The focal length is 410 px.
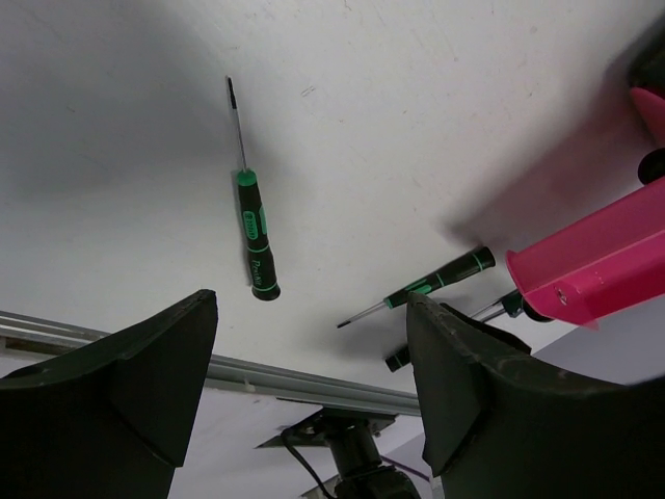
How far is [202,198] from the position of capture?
0.212 meters

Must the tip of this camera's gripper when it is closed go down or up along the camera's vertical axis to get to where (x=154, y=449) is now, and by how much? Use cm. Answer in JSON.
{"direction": "down", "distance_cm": 3.0}

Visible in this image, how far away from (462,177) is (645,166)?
13.8 cm

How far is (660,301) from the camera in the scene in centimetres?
63.8

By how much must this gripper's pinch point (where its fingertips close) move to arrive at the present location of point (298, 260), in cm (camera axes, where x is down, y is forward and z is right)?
(-1.2, 12.9, -1.2)

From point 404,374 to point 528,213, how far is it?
274 millimetres

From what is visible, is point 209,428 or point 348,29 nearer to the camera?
point 348,29

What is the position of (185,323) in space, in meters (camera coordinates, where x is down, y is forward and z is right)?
(0.020, 0.116, -0.040)

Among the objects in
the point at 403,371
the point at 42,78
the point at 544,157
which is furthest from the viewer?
the point at 403,371

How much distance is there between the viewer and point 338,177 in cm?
23.4

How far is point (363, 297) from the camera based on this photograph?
34.4 cm

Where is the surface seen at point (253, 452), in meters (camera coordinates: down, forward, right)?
(0.269, 0.547, -0.097)

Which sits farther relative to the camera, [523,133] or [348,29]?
[523,133]

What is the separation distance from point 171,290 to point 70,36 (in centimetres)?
15.3

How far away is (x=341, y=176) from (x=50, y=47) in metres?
0.143

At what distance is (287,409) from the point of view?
464 millimetres

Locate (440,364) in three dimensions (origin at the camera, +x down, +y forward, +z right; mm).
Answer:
(28, 103, 29)

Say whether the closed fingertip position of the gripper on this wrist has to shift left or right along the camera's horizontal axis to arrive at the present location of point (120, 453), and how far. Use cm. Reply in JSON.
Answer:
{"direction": "left", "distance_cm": 3.6}

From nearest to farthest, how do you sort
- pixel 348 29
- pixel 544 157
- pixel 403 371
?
pixel 348 29, pixel 544 157, pixel 403 371

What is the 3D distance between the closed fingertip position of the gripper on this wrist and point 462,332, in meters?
0.063

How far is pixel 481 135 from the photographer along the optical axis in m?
0.248

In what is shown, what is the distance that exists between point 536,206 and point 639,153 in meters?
0.090

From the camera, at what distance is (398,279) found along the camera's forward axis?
13.45 inches

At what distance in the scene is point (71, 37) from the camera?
14.2cm

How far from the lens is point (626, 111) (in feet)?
0.911

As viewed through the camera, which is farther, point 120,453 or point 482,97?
point 482,97
